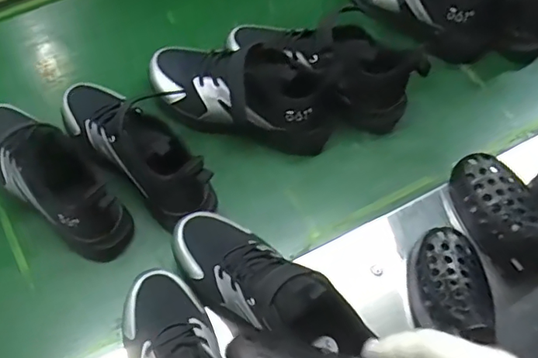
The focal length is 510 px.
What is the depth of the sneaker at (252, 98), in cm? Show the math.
Edge pixels: (148, 67), (334, 115)
Real span parallel to the image plane ≈ 24.7 cm
Span in the image = √((334 − 148)² + (115 − 67)²) = 192 px
Depth = focal length × real span ÷ span in the image = 510 × 24.7 ÷ 192 = 65.6 cm
